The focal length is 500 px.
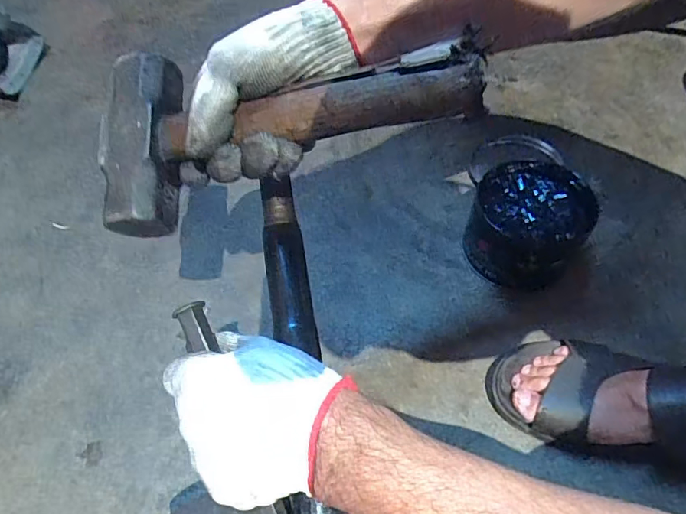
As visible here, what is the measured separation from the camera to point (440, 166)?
2.339 ft

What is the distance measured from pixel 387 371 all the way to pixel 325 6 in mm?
368

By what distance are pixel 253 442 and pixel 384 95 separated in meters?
0.211

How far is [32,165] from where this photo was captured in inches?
29.54

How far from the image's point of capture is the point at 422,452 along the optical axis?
0.236 m

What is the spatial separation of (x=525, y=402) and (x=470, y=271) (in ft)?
0.591

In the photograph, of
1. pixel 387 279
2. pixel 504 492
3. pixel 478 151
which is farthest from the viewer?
pixel 478 151

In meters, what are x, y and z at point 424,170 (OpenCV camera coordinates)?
(0.115, -0.122, 0.711)

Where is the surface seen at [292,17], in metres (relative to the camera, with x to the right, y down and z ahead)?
(-0.030, -0.139, 0.287)

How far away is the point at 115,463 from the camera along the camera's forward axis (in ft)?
1.594

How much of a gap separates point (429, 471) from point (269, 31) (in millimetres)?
247

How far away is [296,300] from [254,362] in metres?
0.072

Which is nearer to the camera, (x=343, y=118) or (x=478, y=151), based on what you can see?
(x=343, y=118)

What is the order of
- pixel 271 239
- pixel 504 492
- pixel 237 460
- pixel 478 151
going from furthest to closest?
pixel 478 151 → pixel 271 239 → pixel 237 460 → pixel 504 492

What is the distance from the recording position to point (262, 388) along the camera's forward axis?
28.4 cm

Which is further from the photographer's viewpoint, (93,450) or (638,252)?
(638,252)

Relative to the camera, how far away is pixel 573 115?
0.782 metres

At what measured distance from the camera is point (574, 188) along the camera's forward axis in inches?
22.71

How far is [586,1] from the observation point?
1.072ft

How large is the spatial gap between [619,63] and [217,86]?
2.649 feet

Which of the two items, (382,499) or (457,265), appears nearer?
(382,499)

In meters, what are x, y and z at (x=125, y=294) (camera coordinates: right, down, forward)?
(-0.269, 0.047, 0.603)

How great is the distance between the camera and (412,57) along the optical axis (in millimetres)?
284
